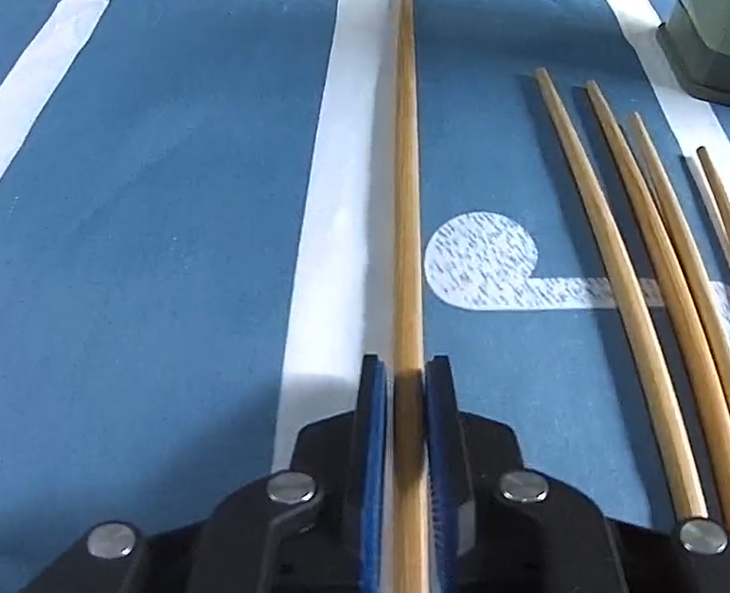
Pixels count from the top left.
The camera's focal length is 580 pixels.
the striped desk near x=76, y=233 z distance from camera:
15 centimeters.
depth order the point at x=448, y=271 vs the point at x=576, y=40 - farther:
The point at x=576, y=40.
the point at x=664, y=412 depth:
13 centimeters.
